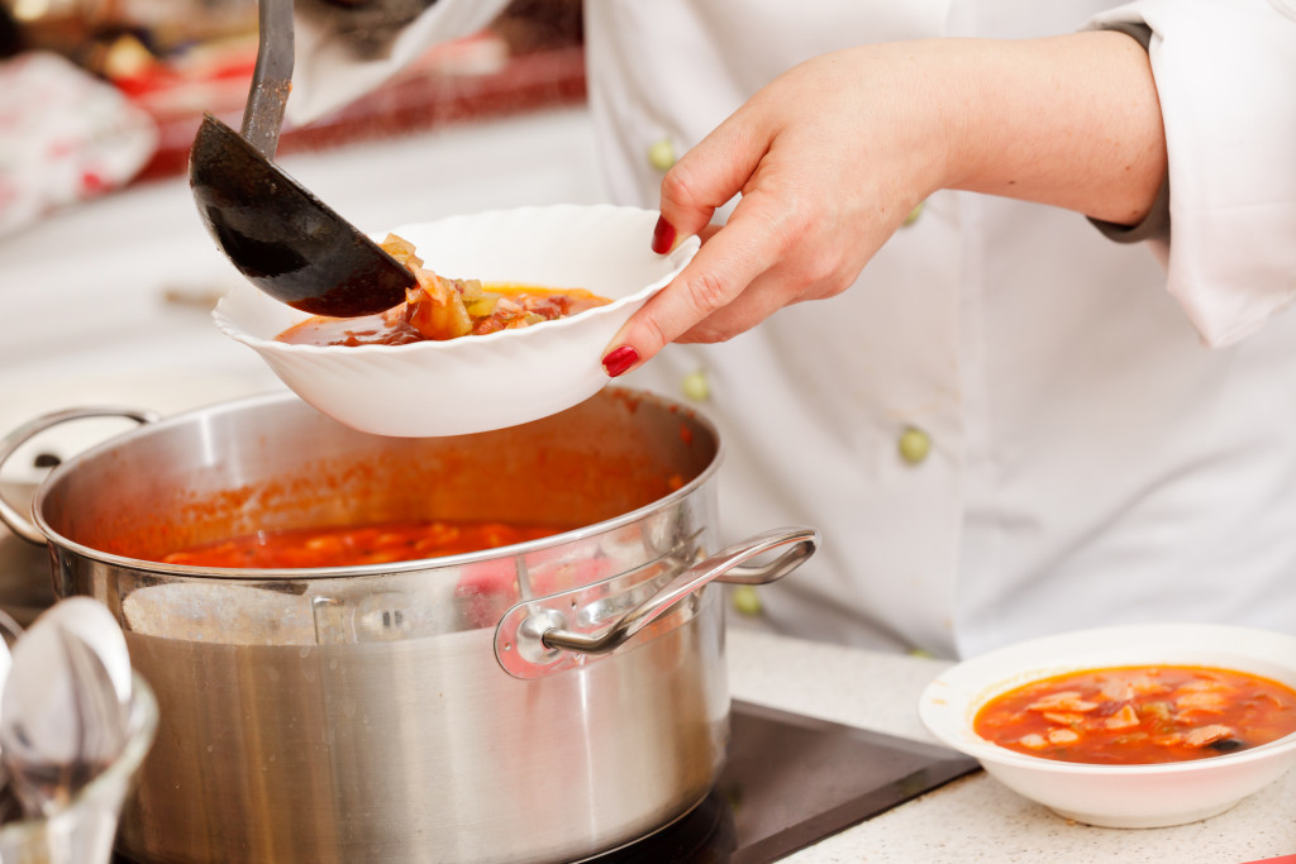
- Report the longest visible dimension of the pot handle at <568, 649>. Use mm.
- ~129 millimeters.
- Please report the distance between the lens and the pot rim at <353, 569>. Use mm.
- ~737 millimeters.
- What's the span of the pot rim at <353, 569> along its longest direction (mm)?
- ~251 millimeters.
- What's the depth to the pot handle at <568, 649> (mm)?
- ~761 millimeters.
